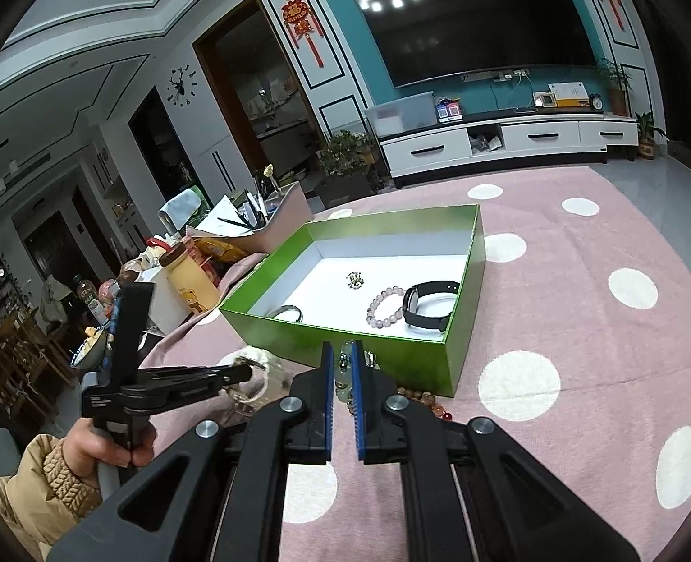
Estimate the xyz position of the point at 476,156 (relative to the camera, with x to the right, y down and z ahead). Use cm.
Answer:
(87.0, -82.0, 156.1)

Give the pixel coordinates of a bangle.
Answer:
[287,311]

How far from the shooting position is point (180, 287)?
0.46 m

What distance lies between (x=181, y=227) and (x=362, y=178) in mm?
1366

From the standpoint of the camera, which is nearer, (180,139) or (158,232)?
(180,139)

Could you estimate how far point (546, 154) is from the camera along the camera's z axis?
1358 mm

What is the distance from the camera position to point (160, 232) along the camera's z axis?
3.16 metres

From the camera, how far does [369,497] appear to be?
158 mm

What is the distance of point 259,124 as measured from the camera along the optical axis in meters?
3.48

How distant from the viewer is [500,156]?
58.94 inches

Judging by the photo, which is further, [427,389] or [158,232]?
[158,232]

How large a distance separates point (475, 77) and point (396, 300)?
6.668 feet

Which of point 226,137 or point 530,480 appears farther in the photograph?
point 226,137

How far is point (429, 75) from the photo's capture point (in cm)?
149.8

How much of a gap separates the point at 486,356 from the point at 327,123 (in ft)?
7.41

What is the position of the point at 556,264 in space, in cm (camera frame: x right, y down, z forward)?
(24.9, -1.9, 25.8)

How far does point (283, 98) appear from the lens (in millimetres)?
3433

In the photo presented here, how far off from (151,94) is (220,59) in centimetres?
113.8
